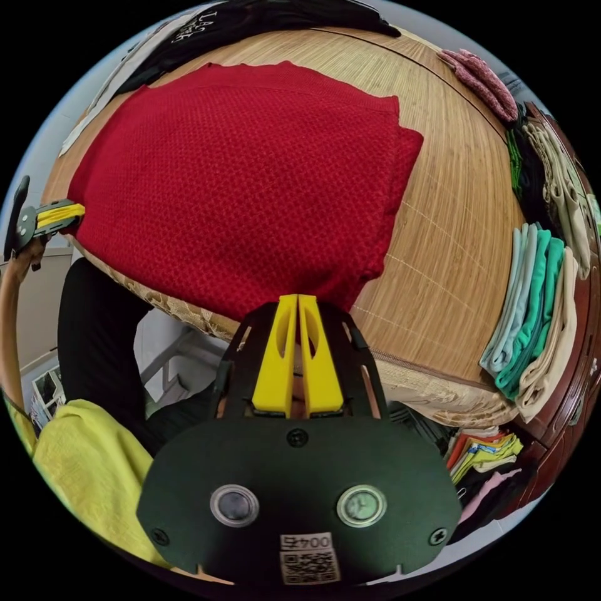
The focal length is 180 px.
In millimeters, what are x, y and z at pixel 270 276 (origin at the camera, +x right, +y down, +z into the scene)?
(-25, -25, 154)

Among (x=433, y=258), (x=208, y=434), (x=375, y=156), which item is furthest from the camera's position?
(x=433, y=258)

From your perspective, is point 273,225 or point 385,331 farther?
point 385,331

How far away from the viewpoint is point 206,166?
0.430ft

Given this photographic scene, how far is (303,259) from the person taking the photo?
0.149 meters

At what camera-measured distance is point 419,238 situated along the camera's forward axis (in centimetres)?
17.9

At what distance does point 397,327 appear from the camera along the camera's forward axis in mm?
197

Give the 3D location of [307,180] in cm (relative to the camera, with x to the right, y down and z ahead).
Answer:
(0.9, -11.3, 13.8)

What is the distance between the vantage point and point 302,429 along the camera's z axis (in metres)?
0.047

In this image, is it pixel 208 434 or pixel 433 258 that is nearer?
pixel 208 434

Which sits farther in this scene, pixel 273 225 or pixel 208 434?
pixel 273 225

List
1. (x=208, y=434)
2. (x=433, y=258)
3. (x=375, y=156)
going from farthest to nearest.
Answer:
1. (x=433, y=258)
2. (x=375, y=156)
3. (x=208, y=434)

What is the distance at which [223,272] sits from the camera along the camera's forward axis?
0.150m

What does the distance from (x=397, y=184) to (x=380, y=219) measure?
0.185ft

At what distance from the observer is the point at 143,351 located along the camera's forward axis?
2.961 ft

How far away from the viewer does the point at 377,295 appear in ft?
0.624

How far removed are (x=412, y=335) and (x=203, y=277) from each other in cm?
25.4

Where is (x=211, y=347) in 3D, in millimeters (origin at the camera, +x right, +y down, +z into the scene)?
(-418, 210, 771)

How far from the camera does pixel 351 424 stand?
0.047 metres

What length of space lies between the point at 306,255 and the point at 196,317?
159mm

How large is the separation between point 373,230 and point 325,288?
68mm

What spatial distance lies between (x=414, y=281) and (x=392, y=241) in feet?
0.183

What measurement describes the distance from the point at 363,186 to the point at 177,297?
0.701 ft
